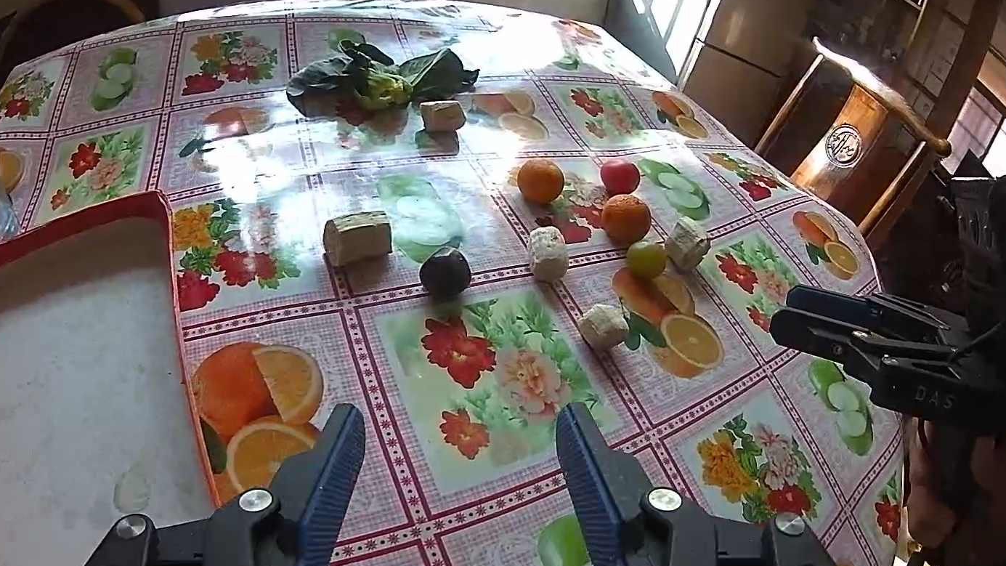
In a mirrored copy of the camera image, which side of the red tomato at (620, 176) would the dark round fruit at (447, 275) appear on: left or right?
right
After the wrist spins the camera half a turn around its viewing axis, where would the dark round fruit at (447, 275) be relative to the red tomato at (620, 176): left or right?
right
